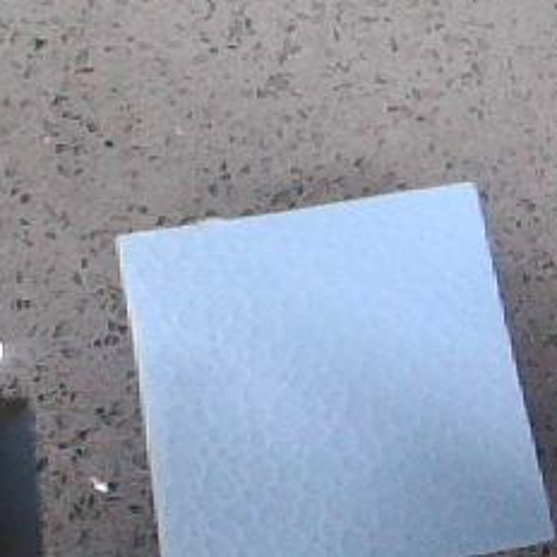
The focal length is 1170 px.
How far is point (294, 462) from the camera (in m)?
0.179
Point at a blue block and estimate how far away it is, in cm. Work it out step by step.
Pixel: (332, 399)
Opposite edges: (145, 429), (514, 355)
Size in pixels = √((514 − 145)² + (429 − 355)²) = 376 px
Physical size ≈ 5.9 cm
Distance = focal length × physical size ÷ size in pixels = 1170 × 5.9 ÷ 376 = 18.4 cm
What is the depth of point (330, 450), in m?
0.181
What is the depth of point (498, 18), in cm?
27.7
